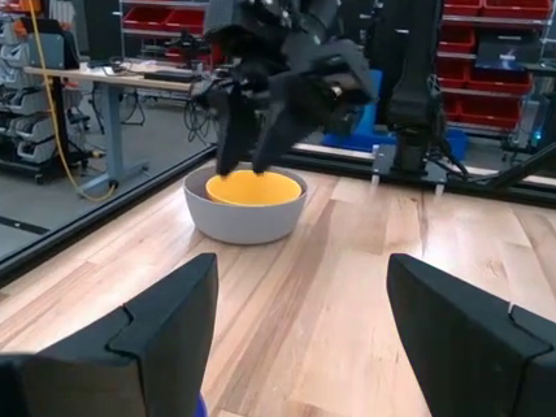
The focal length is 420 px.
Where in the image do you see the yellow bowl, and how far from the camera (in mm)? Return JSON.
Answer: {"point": [253, 189], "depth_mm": 589}
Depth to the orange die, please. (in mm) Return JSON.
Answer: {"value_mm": null}
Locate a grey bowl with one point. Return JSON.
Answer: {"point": [237, 222]}
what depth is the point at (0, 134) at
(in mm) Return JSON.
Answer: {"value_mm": 2992}
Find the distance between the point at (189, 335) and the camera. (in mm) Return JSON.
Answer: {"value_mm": 82}
